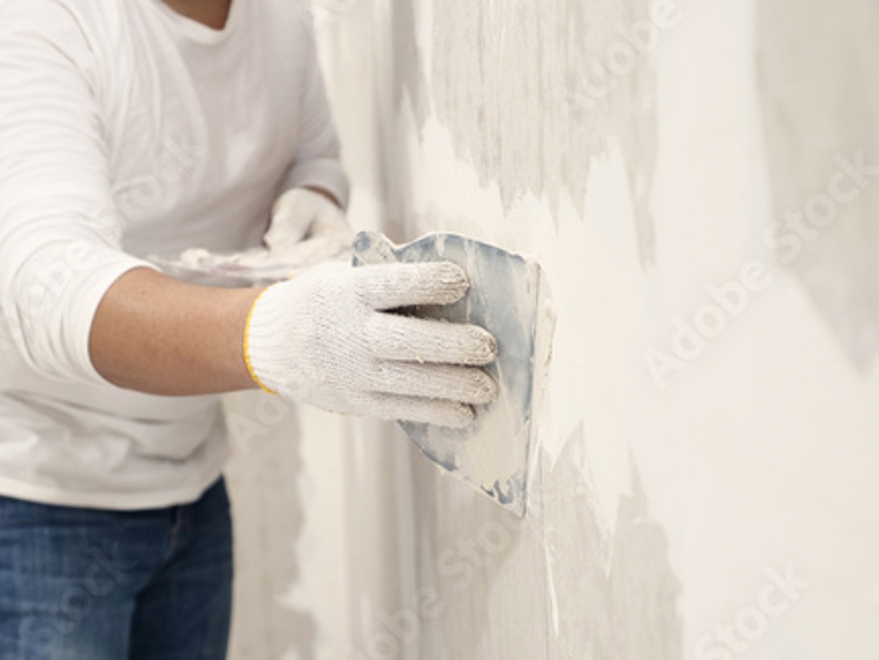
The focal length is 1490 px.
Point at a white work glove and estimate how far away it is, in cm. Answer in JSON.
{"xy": [372, 344], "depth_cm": 114.8}
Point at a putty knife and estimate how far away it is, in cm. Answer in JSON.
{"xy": [510, 370], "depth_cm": 116.1}
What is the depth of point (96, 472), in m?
1.56
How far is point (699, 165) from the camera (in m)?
0.89
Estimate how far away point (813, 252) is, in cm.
81.0
